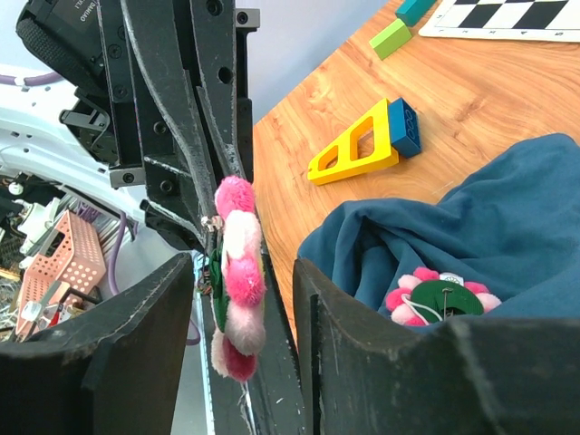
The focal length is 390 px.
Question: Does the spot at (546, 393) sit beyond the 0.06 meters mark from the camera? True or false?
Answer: False.

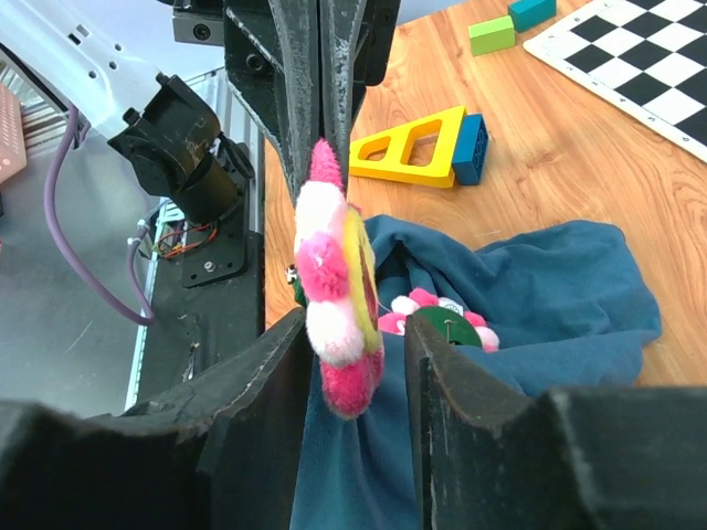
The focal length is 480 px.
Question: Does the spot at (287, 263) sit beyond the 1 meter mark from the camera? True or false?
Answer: False.

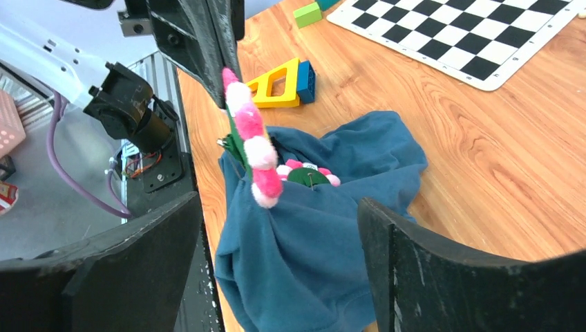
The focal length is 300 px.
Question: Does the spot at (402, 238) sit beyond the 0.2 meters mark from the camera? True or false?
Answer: False.

